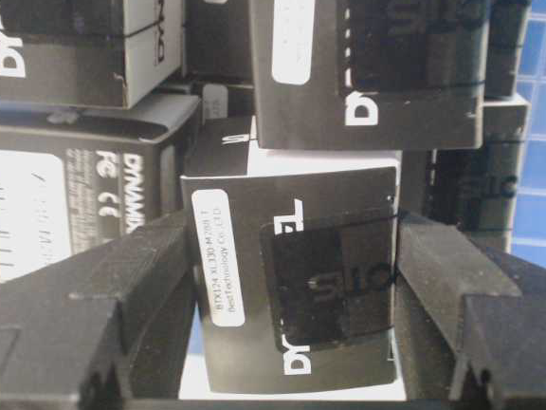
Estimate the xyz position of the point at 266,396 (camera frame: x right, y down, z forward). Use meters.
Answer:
(-0.001, 0.044, 0.142)

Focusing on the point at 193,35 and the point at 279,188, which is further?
the point at 193,35

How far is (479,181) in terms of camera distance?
0.609ft

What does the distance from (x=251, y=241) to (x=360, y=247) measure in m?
0.023

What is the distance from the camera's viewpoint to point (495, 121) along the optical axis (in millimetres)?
177

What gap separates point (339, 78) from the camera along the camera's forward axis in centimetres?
12.3

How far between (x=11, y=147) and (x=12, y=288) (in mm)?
62

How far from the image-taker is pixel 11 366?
0.261ft

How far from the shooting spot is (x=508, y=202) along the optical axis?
18.8 cm

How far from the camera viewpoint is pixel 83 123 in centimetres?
14.5

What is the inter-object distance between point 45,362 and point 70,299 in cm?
1.2

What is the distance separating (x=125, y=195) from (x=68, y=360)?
2.79 inches

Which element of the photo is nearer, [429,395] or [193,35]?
[429,395]

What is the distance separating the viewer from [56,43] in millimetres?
136

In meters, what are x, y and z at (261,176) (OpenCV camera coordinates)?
(-0.002, -0.006, 0.120)

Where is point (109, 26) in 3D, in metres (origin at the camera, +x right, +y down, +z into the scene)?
(-0.036, -0.039, 0.135)

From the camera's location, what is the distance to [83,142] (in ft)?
0.466

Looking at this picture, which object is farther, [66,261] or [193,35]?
[193,35]

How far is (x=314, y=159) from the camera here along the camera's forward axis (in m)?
0.126

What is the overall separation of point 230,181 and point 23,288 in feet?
0.146

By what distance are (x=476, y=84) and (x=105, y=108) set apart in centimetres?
8.1
